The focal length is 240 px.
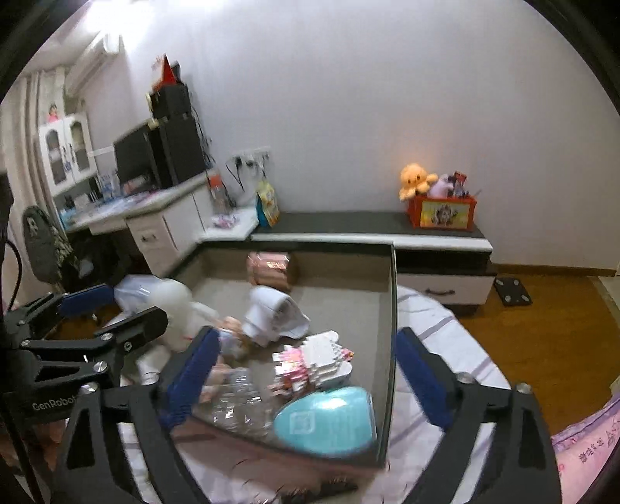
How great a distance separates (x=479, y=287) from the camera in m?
0.911

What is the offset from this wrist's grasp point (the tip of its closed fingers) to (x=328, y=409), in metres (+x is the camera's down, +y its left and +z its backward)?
(0.056, -0.014, -0.004)

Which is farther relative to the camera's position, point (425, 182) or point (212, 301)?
point (425, 182)

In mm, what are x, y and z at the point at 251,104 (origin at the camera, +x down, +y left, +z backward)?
(-850, 283, -1028)

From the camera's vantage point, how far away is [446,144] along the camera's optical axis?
932 mm

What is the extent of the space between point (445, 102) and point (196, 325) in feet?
4.293

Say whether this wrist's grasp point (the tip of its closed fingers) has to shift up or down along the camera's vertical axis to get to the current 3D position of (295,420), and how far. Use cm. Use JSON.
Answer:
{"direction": "down", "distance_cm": 6.2}

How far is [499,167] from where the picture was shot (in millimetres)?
892

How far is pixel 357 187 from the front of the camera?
1.184m

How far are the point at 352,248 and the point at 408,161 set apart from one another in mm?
1027

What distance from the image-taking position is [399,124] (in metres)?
0.946

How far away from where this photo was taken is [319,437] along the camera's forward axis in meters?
0.115

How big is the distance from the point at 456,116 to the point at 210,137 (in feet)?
4.410

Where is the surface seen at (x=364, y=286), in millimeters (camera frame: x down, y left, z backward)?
(25, -71, -280)

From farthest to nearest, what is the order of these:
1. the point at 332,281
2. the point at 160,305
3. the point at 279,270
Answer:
the point at 332,281 > the point at 279,270 > the point at 160,305

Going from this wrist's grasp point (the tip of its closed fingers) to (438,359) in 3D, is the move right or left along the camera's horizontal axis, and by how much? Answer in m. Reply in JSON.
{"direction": "right", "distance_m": 0.050}

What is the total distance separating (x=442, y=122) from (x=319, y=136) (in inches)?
25.06

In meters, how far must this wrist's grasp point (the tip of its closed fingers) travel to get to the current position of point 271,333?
0.094

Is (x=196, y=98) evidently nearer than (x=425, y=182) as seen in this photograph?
No

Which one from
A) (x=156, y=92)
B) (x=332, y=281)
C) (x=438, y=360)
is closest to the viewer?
(x=438, y=360)

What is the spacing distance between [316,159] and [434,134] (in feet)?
2.087

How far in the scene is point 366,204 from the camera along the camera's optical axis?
1.225 m

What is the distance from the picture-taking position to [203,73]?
93.9 cm

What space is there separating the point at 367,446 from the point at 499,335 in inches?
47.91

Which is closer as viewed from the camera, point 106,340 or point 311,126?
point 106,340

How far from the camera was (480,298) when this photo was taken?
0.944m

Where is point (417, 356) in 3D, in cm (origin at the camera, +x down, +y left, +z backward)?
(3.5, -4.4, -8.1)
